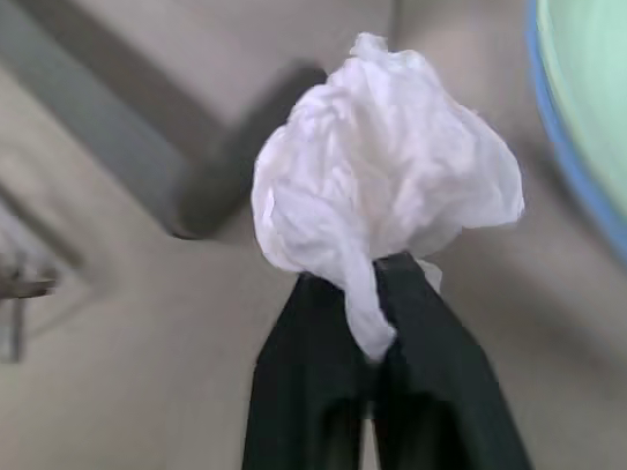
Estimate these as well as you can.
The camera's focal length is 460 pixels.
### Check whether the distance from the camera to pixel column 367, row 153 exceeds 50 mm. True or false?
True

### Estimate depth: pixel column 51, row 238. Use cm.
14.1 cm

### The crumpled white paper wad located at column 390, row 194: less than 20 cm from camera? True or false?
True

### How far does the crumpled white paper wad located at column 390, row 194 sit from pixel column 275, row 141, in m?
0.026 m

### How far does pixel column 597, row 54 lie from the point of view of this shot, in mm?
110 mm

